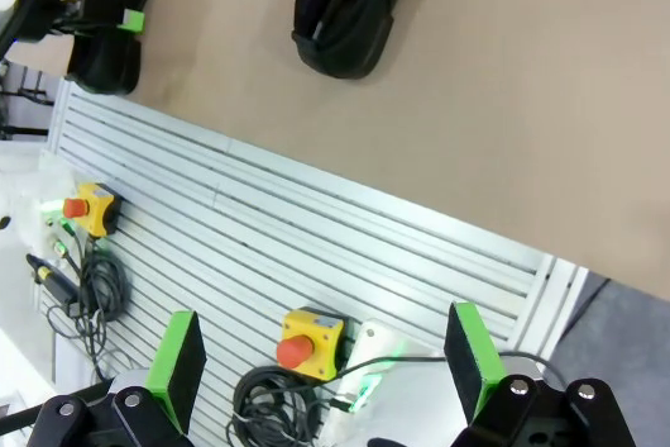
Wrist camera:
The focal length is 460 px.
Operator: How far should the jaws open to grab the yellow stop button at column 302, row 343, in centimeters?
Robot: 7.1 cm.
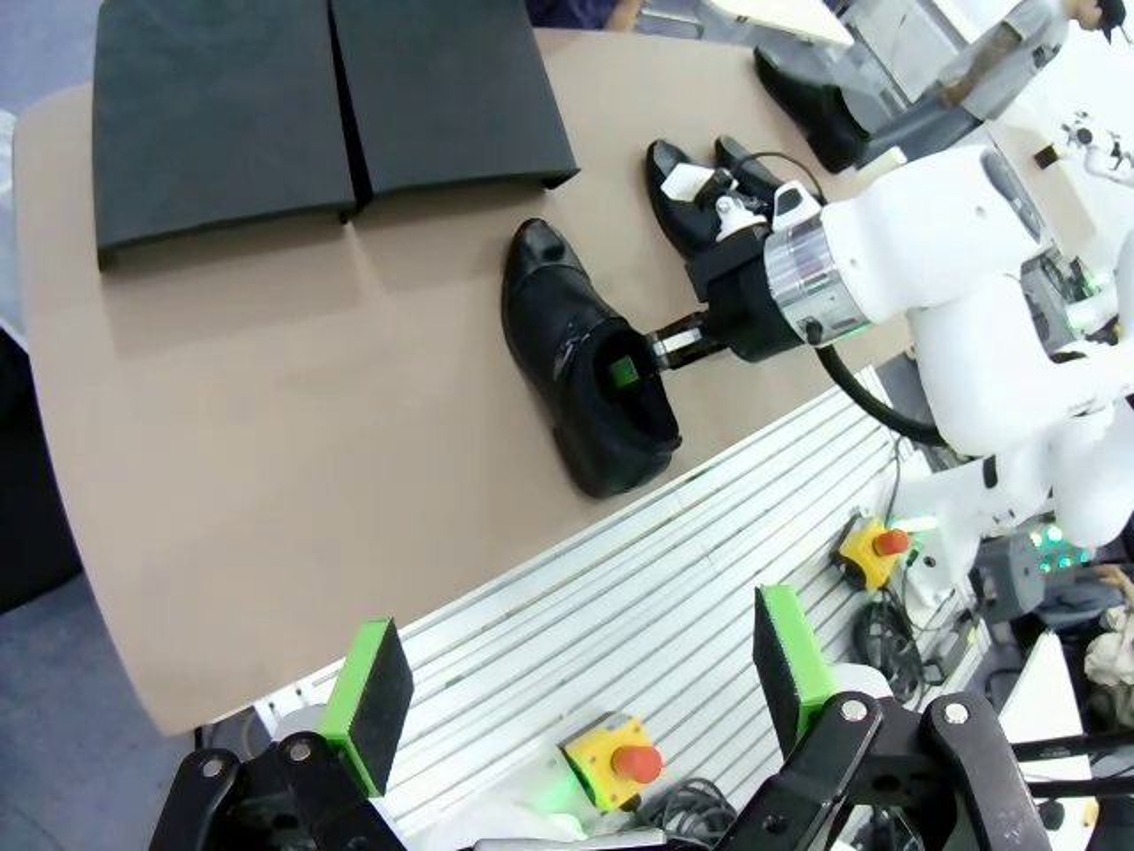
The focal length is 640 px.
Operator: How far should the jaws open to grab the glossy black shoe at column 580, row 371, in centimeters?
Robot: 10.4 cm.
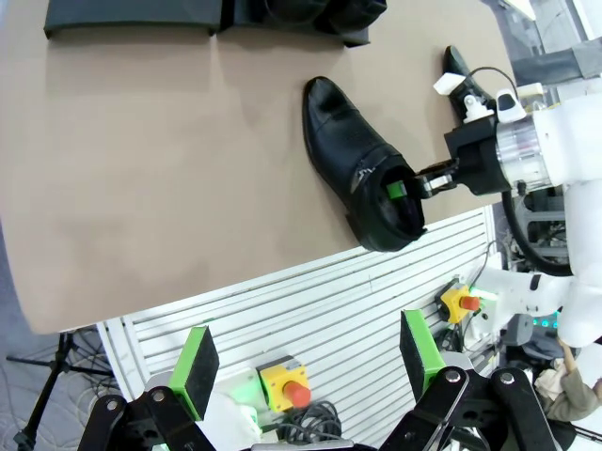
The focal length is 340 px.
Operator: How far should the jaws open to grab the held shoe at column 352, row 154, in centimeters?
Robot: 10.5 cm.
